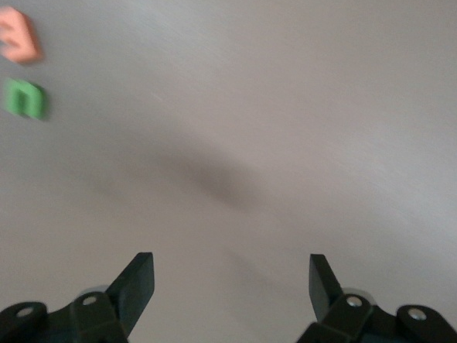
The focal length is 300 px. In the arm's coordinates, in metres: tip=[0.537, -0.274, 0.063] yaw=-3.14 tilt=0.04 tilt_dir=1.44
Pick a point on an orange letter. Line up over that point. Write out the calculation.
Orange letter: pixel (21, 49)
Spot straight below the gripper: (237, 228)
Offset right in the picture ≈ -0.150 m
Offset up in the picture ≈ 0.136 m
Picture right, in the arm's axes = (cos(yaw), sin(yaw)) = (cos(-3.14), sin(-3.14)) = (-1.000, -0.002)
Picture up, in the arm's axes = (-sin(yaw), cos(yaw)) = (0.002, -1.000)
Move = offset right * picture right + offset up * picture up = -0.150 * (-1.000, -0.002) + 0.136 * (0.002, -1.000) = (0.150, -0.136) m
Target = tip + move = (0.537, -0.274) + (0.150, -0.136) = (0.687, -0.410) m
Length of the move = sqrt(0.150^2 + (-0.136)^2) = 0.202 m
Lined up before moving (within 0.02 m)? 0.202 >= 0.02, so no
